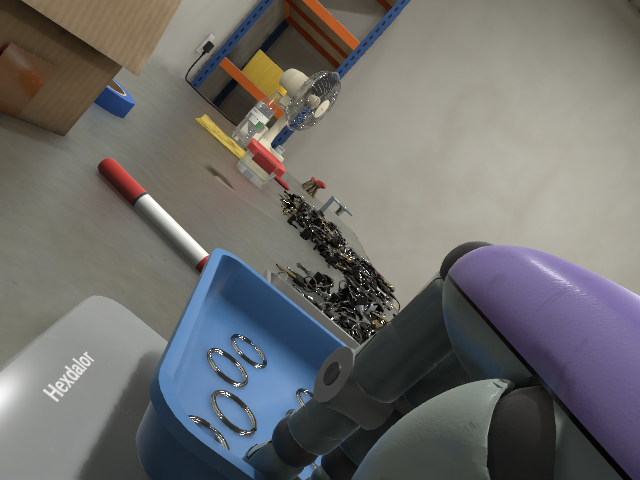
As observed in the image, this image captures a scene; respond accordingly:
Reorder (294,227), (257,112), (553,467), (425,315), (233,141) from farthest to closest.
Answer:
1. (257,112)
2. (233,141)
3. (294,227)
4. (425,315)
5. (553,467)

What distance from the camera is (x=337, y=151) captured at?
136.24 inches

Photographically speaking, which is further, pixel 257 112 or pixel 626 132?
pixel 626 132

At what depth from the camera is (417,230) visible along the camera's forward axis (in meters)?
3.566

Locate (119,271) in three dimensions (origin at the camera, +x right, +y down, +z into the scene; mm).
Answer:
(-133, 21, 391)

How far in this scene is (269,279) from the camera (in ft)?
1.637

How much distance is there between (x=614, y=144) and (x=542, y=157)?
1.438ft

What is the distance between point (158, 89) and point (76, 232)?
1.047m

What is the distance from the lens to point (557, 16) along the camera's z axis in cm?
336.7

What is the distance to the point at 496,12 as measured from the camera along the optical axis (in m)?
3.350

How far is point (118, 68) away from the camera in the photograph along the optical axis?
1.707ft

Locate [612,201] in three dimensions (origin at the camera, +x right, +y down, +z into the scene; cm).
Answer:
(178.1, -23.4, 357.8)

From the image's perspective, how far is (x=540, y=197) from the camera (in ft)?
11.669

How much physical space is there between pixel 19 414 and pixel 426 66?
135.52 inches

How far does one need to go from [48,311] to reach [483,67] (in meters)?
3.454

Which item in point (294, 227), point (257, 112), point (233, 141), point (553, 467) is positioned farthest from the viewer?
point (257, 112)

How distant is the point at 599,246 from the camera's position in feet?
11.900

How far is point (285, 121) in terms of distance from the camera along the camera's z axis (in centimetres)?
217.0

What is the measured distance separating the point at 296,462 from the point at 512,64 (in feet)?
11.829

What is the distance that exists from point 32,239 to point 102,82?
0.230 meters

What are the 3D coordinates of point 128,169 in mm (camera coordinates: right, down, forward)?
(-199, -73, 610)

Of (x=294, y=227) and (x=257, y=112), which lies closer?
(x=294, y=227)

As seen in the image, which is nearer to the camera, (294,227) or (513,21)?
(294,227)
